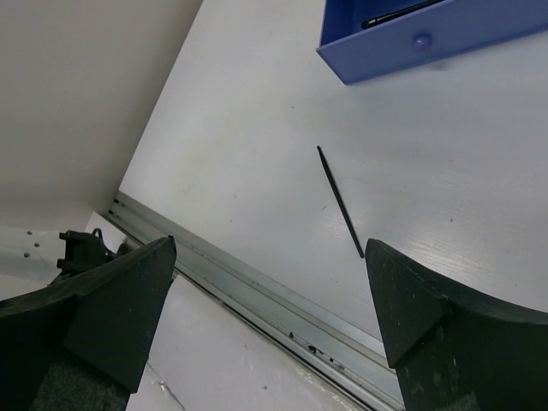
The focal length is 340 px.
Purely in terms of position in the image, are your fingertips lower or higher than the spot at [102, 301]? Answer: higher
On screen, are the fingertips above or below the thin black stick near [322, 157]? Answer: below
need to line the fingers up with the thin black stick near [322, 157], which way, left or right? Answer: right
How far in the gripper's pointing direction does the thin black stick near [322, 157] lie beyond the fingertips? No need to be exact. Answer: 247 mm
